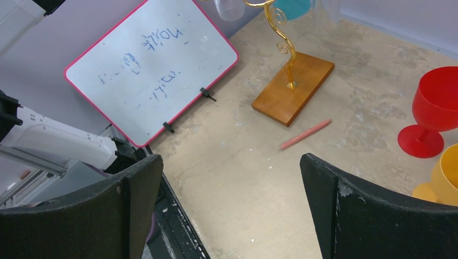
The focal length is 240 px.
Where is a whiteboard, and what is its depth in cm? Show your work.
Position in the image: (164, 54)
Edges: (100, 112), (205, 16)
Size in the image = √((205 − 100)² + (112 − 16)²) = 142 px
Actual size ≈ 41.0 cm
Distance = focal length × actual size ÷ size in the image = 240 × 41.0 ÷ 142 = 69.3 cm
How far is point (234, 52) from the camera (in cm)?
71.9
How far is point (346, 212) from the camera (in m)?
0.09
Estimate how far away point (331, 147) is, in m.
0.53
